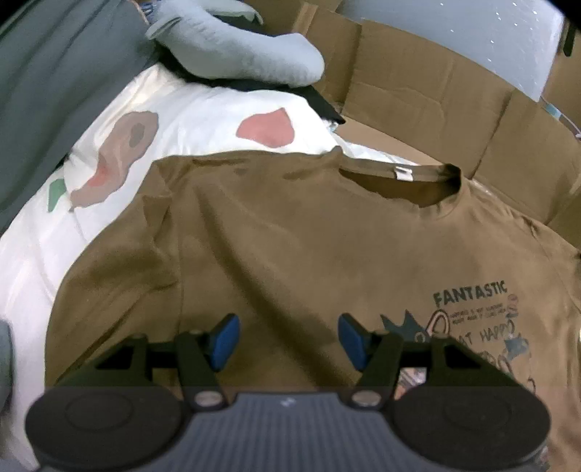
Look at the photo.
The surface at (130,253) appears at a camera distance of 14.8 centimetres.
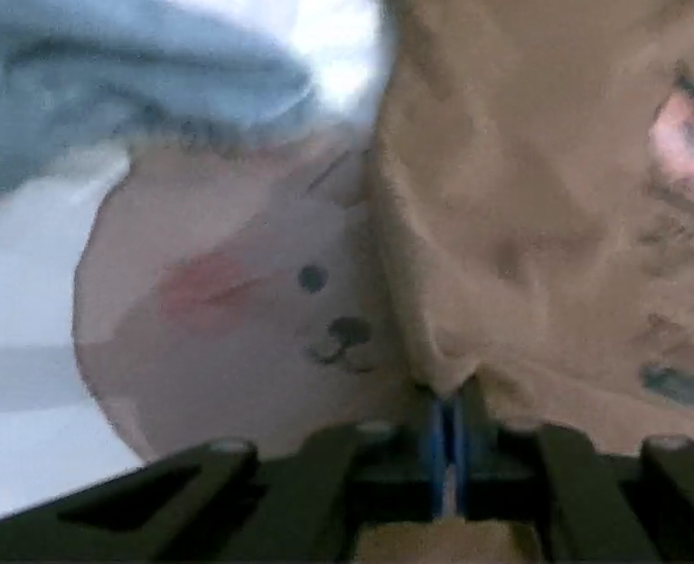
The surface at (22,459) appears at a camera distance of 21.9 centimetres.
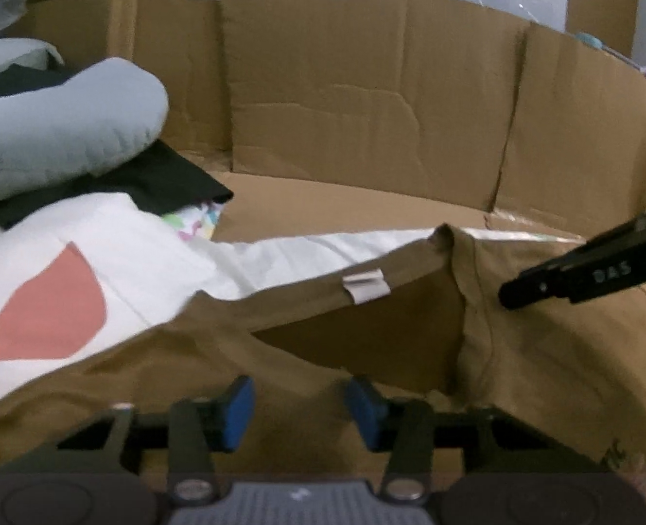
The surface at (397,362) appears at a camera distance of 18.2 centimetres.
